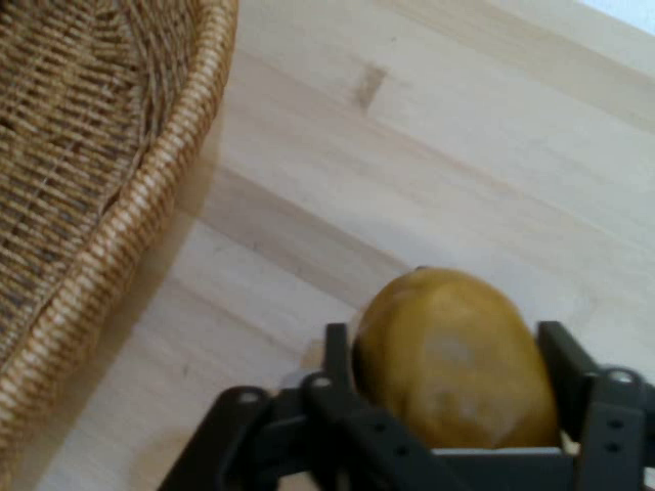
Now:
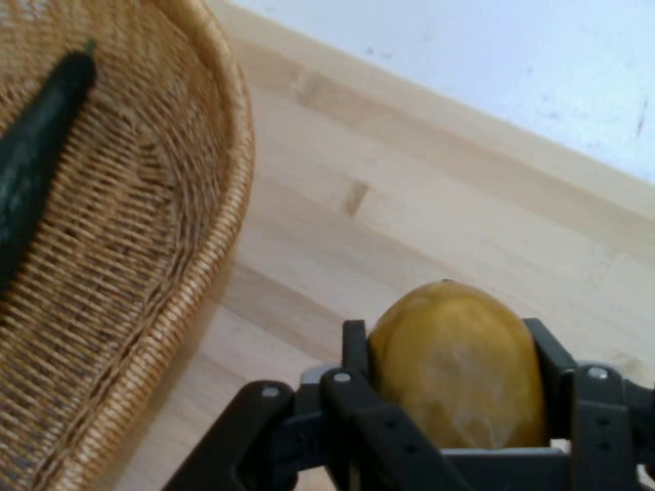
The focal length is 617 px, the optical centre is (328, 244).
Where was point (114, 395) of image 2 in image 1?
[36, 333]
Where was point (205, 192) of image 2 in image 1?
[176, 73]
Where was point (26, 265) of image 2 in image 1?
out of view
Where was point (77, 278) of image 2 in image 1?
[14, 181]
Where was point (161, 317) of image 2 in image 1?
[102, 227]
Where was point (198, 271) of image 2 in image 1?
[154, 164]
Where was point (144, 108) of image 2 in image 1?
out of view
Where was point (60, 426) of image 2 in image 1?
out of view
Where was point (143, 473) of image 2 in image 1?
[100, 423]
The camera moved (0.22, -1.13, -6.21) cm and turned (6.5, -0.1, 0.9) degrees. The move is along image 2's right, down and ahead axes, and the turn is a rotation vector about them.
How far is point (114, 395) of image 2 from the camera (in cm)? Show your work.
In image 1: (36, 333)
Lens distortion: small
With the camera's turn undone = (36, 333) rotated by (-6.5, 0.1, -0.9) degrees = (32, 411)
Parallax in x = 32 - 114 = -82 px
Pixels from centre = 32 - 328 = -296 px
Depth = (focal length · move right - pixels from centre · move ahead) / parallax = (617 · 0.22 - (-296) · (-6.21)) / (-82) = (135.74 - 1838.16) / (-82) = -1702.42 / (-82) = 20.8 cm
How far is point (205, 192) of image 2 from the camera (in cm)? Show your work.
In image 1: (176, 73)
Lens distortion: small
With the camera's turn undone = (176, 73) rotated by (-6.5, 0.1, -0.9) degrees = (179, 149)
Parallax in y = 149 - 192 = -43 px
Pixels from centre = 149 - 244 = -95 px
Depth = (focal length · move down - pixels from centre · move ahead) / parallax = (617 · (-1.13) - (-95) · (-6.21)) / (-43) = (-697.21 - 589.95) / (-43) = -1287.16 / (-43) = 29.9 cm
